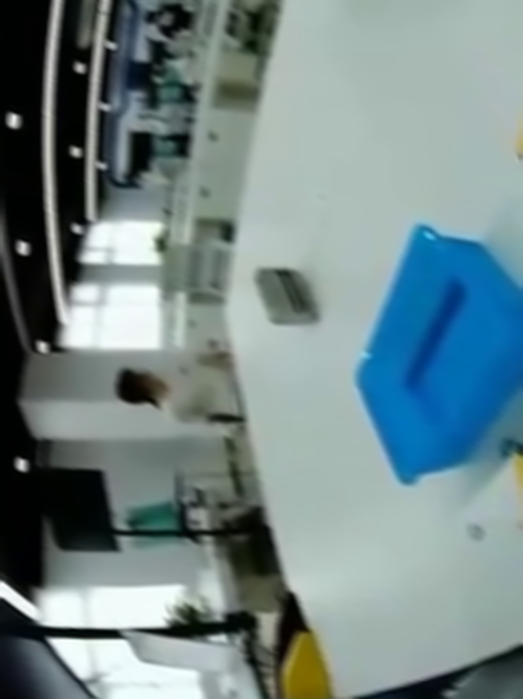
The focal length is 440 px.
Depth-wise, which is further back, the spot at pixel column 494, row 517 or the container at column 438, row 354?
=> the container at column 438, row 354
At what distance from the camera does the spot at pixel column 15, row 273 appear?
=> 420.7 cm
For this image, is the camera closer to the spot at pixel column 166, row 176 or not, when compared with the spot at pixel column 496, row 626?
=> no
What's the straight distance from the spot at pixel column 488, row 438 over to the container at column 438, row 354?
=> 8.7 cm
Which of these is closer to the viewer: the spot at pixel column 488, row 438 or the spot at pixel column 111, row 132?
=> the spot at pixel column 488, row 438
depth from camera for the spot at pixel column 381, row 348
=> 36.8 cm
